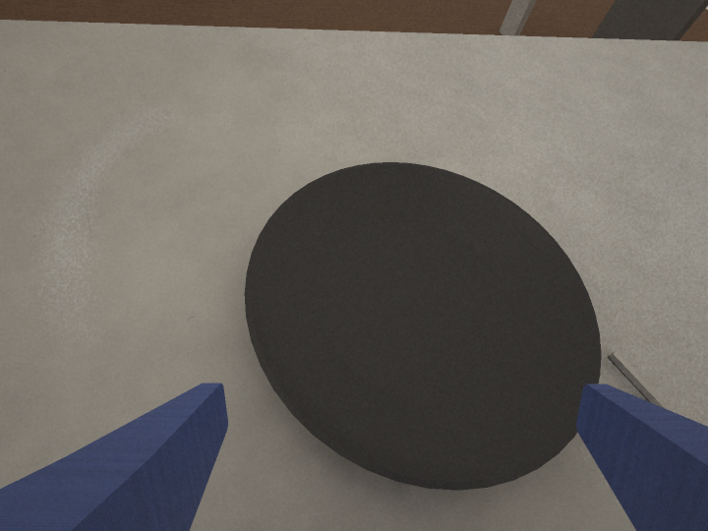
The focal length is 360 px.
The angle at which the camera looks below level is 56 degrees.
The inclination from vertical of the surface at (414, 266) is 90 degrees.
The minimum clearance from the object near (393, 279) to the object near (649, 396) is 0.023m.
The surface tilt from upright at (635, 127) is 90 degrees.
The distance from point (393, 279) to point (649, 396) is 0.143m.
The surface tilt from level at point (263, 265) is 32 degrees.
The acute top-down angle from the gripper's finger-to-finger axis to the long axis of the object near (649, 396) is 58 degrees.
